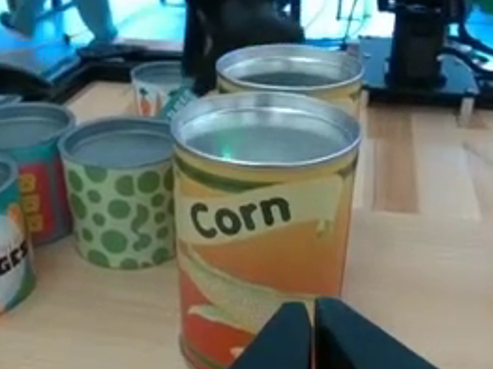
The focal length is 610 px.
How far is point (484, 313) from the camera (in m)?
0.284
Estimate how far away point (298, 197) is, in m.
0.192
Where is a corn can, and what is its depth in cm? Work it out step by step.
Position in the image: (302, 70)
Edge pixels: (219, 60), (361, 86)
Size in pixels = sqrt((361 - 219)^2 + (86 - 60)^2) = 144 px
True size ≈ 6.6 cm
Depth = focal length * true size / size in pixels = 610 * 6.6 / 144 = 28.0 cm
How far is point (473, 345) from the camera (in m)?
0.265
